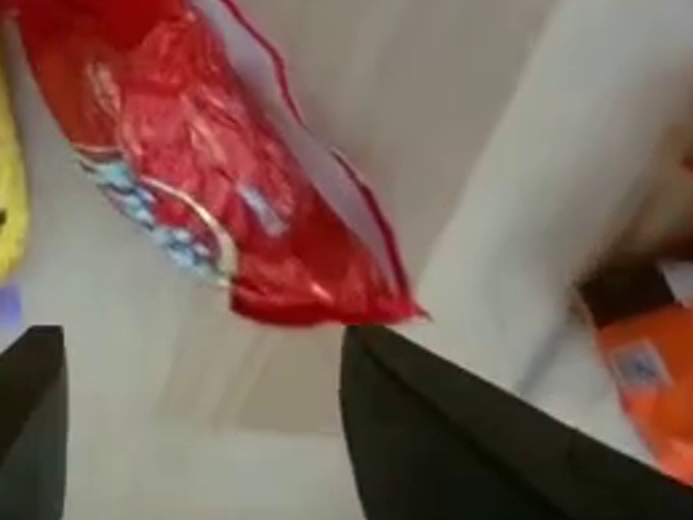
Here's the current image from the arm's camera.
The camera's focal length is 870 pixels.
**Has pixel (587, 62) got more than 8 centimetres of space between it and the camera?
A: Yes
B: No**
A

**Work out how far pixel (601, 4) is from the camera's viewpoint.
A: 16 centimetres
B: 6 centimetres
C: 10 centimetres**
A

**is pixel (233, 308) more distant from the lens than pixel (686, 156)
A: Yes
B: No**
B

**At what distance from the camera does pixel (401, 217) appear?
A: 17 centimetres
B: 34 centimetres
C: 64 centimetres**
A

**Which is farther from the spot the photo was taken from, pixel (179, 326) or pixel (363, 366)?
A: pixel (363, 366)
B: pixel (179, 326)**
B

